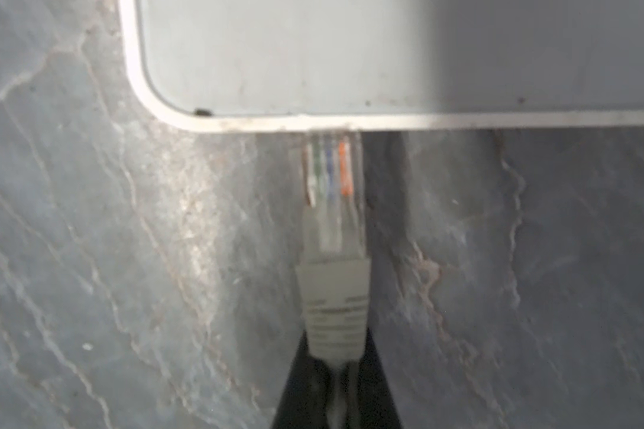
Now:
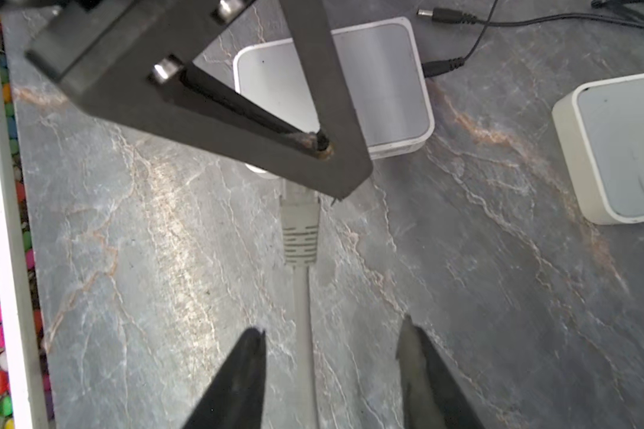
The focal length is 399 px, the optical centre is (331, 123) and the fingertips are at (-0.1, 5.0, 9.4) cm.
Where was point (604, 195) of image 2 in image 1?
out of view
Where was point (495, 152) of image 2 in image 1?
out of view
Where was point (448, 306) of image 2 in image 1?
[595, 412]
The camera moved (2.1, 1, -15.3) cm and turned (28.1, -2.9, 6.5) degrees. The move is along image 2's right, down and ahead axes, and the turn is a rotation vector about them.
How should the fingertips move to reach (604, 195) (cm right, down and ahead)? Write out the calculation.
In image 1: out of view, so can't triangulate
Depth by eye ≈ 19.8 cm
Right of the camera ≈ 13.5 cm
Down from the camera ≈ 3.4 cm
From the fingertips = (right, down, depth) - fingertips = (13.5, 3.4, 19.8) - (-0.1, 5.0, 9.4) = (13.6, -1.6, 10.4) cm
Would the fingertips close on that exact spot? no
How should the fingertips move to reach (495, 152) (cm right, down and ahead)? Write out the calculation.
In image 1: out of view, so can't triangulate
Depth by eye ≈ 22.8 cm
Right of the camera = (x - centre x) · depth / focal length = (495 - 331) · 22.8 / 399 = 9.4 cm
Down from the camera = (y - centre y) · depth / focal length = (152 - 123) · 22.8 / 399 = 1.7 cm
From the fingertips = (right, down, depth) - fingertips = (9.4, 1.7, 22.8) - (-0.1, 5.0, 9.4) = (9.5, -3.3, 13.4) cm
Would the fingertips close on that exact spot? no
